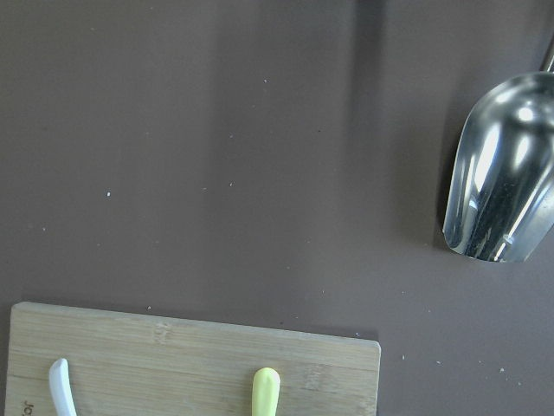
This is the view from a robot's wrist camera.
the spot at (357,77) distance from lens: 34.3 cm
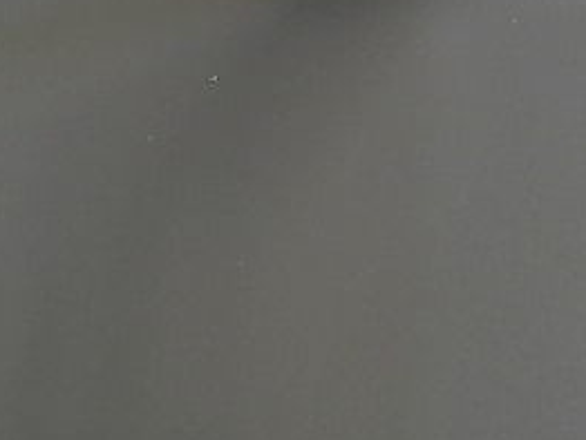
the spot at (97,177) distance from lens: 47.9 cm
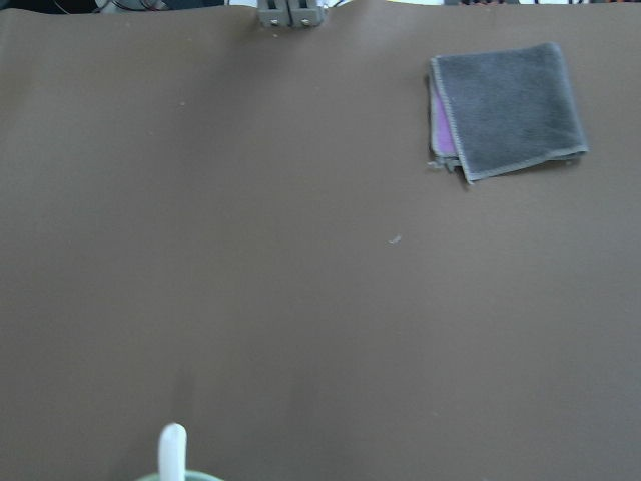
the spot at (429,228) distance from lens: 40.2 cm
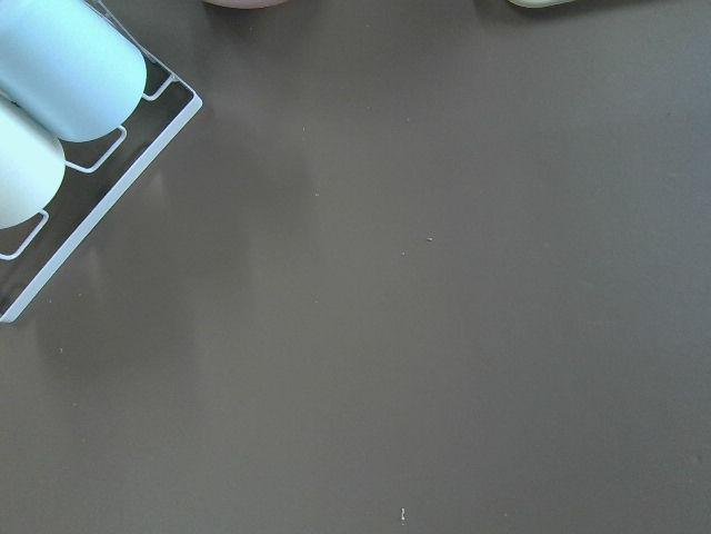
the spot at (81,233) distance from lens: 38.8 cm
